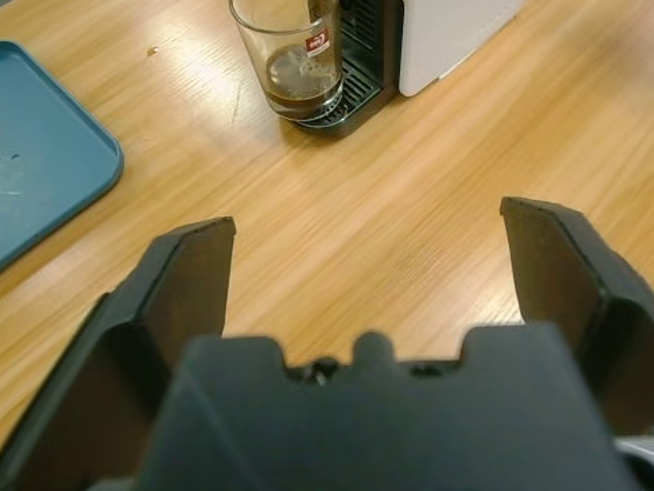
the tumbler near [293, 35] or the dark brown coffee near [298, 91] farther away: the dark brown coffee
3D dist the dark brown coffee near [298, 91] to the tumbler near [293, 35]: 49 mm
range to pixel [284, 333]: 288 mm
pixel [156, 10] camera distance: 441 mm
pixel [504, 315] distance from viewpoint: 277 mm
depth order pixel [556, 123] vs pixel [450, 334] - farther: pixel [556, 123]
pixel [120, 235] range from camera: 332 mm
